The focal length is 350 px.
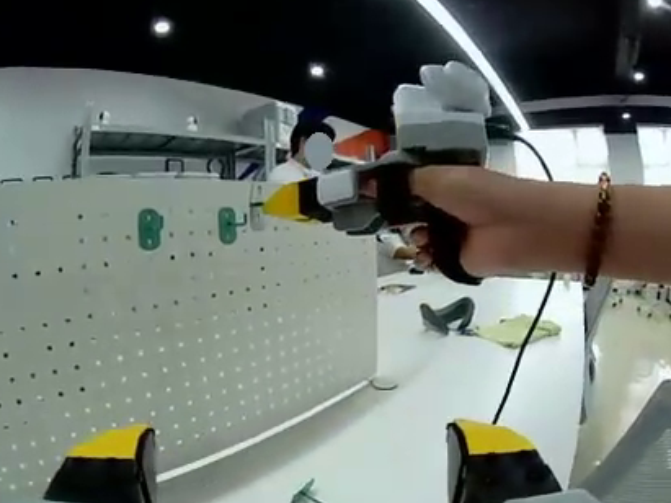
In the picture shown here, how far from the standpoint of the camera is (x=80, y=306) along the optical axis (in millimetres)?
275

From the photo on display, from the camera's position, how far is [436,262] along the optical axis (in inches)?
9.41

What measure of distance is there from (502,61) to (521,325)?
3.792m

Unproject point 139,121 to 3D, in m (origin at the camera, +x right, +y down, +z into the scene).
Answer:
(-1.624, -1.133, 2.442)

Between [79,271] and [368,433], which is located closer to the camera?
[79,271]

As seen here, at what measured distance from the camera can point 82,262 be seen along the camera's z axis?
0.277 meters

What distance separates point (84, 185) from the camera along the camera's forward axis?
275 millimetres

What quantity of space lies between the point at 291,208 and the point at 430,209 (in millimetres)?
103

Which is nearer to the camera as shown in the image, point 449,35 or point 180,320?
point 180,320

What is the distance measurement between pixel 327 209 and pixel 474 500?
0.691 feet

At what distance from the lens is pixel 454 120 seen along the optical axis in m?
0.208

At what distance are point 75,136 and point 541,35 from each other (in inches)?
176.09

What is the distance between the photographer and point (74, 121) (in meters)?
1.994

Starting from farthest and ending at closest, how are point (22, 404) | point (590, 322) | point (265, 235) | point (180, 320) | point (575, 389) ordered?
point (590, 322), point (575, 389), point (265, 235), point (180, 320), point (22, 404)

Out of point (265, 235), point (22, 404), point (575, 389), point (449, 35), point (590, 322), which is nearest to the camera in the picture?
point (22, 404)

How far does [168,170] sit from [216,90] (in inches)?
40.36

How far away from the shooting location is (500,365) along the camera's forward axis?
26.89 inches

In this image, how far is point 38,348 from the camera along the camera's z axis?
23.5 cm

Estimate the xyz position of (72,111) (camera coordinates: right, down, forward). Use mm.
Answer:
(-2018, -1148, 1970)

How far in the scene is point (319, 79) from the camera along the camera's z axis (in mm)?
3894

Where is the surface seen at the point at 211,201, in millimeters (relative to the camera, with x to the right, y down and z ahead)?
(-148, -61, 394)

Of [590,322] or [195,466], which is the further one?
[590,322]

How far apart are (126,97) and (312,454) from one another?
3.038m
